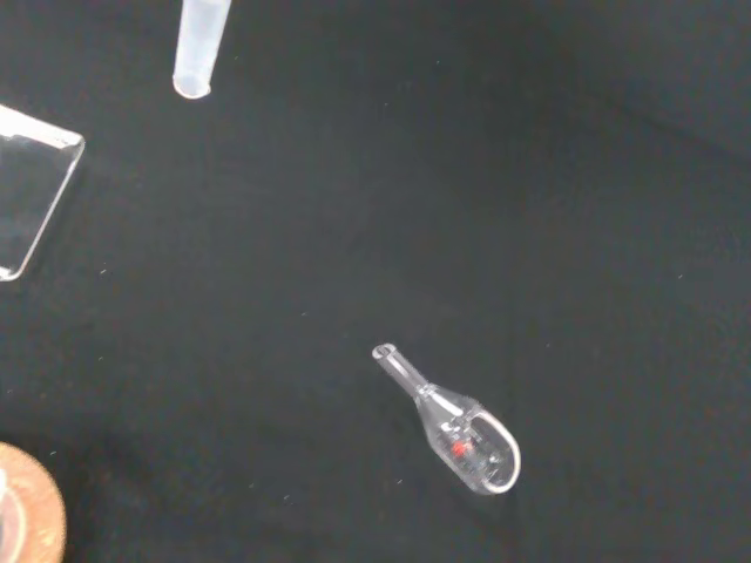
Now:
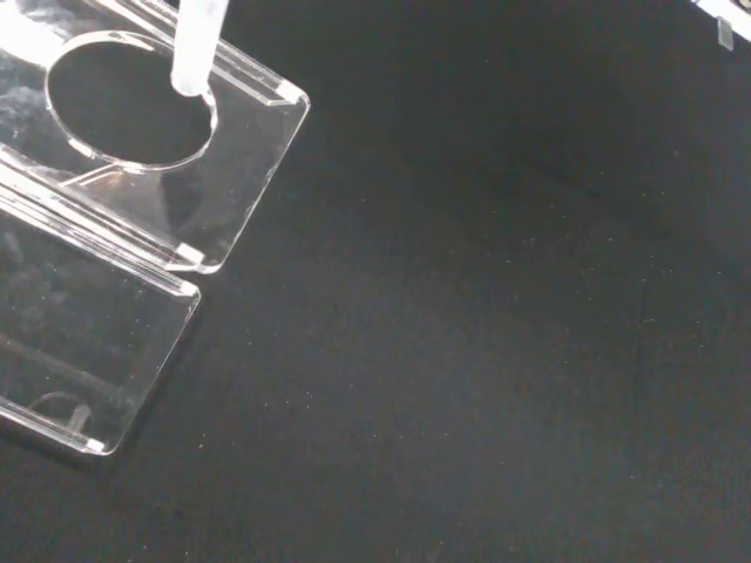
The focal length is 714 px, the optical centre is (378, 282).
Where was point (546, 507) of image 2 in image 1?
[440, 296]
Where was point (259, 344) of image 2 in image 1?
[148, 183]
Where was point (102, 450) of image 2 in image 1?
[8, 276]
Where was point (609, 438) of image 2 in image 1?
[496, 238]
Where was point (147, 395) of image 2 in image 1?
[44, 231]
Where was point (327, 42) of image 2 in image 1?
out of view
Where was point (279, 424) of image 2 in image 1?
[177, 247]
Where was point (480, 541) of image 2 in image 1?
[381, 327]
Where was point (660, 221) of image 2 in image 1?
[529, 55]
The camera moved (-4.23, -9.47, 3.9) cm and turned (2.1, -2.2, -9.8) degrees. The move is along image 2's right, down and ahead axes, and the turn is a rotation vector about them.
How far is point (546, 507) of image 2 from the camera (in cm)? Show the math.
Match in image 1: (440, 296)
Lens distortion: small
With the camera's turn undone = (440, 296) rotated by (-2.1, 2.2, 9.8) degrees = (462, 335)
Parallax in y = 335 - 507 = -172 px
Pixels from centre = 335 - 282 = 53 px
Depth = (focal length · move down - pixels from centre · move ahead) / parallax = (714 · (-9.47) - 53 · 3.9) / (-172) = (-6761.58 - 206.7) / (-172) = -6968.28 / (-172) = 40.5 cm
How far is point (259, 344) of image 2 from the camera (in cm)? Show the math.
Match in image 1: (148, 183)
Lens distortion: small
With the camera's turn undone = (148, 183) rotated by (-2.1, 2.2, 9.8) degrees = (196, 176)
Parallax in y = 176 - 344 = -168 px
Pixels from centre = 176 - 282 = -106 px
Depth = (focal length · move down - pixels from centre · move ahead) / parallax = (714 · (-9.47) - (-106) · 3.9) / (-168) = (-6761.58 - (-413.4)) / (-168) = -6348.18 / (-168) = 37.8 cm
